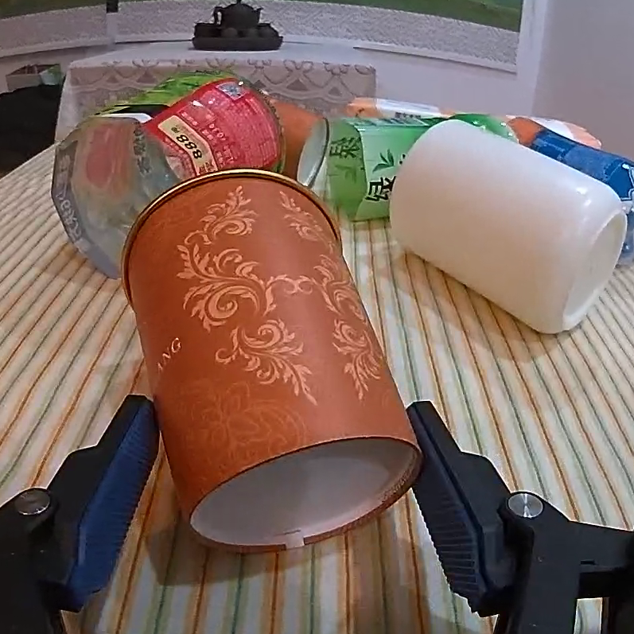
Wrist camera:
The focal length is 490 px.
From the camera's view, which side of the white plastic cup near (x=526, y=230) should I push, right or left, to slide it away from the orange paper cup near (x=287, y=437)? left
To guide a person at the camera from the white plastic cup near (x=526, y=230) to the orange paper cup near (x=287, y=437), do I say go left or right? left
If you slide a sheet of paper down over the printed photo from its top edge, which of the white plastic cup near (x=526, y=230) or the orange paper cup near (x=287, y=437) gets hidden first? the white plastic cup
